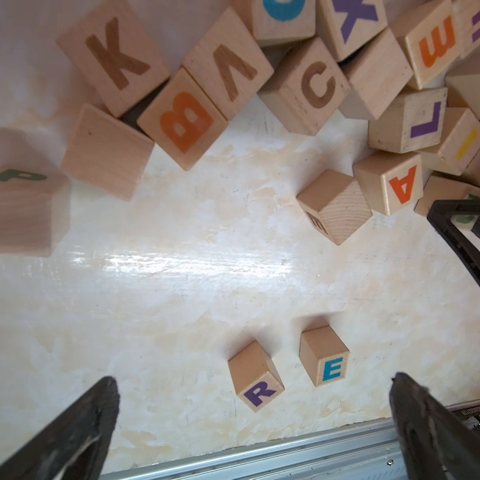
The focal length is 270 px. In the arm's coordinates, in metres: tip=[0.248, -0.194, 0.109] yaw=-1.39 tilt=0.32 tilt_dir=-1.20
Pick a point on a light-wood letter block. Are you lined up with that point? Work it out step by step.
Light-wood letter block: at (16, 201)
Going straight down, the gripper lands at: (206, 258)
Gap right in the image ≈ -0.080 m
Gap up in the image ≈ 0.052 m
Image right, in the arm's axes = (cos(yaw), sin(yaw)) = (cos(-1.39), sin(-1.39)) = (0.180, -0.984)
Image up, in the arm's axes = (-sin(yaw), cos(yaw)) = (0.984, 0.180)
Move = gap right × image right + gap up × image up = -0.080 × (0.180, -0.984) + 0.052 × (0.984, 0.180) = (0.037, 0.088) m
New position = tip + move = (0.248, -0.194) + (0.037, 0.088) = (0.285, -0.106) m
Distance to move = √(0.037² + 0.088²) = 0.095 m
Lined up (within 0.02 m)? 0.095 ≥ 0.02, so no
